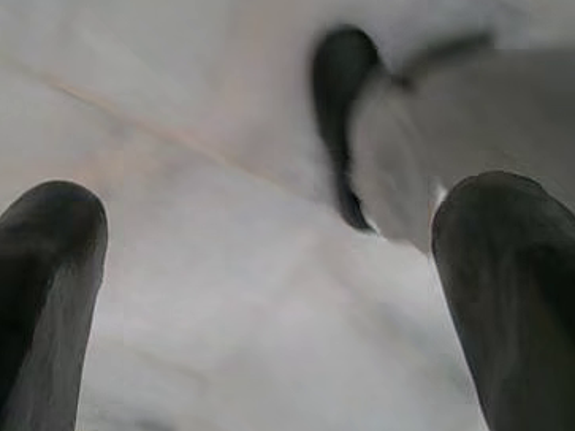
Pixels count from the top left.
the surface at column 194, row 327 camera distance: 25 inches
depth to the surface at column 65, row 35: 21 inches
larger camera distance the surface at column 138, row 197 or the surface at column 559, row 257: The surface at column 138, row 197
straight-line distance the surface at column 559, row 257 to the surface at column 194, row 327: 23 inches
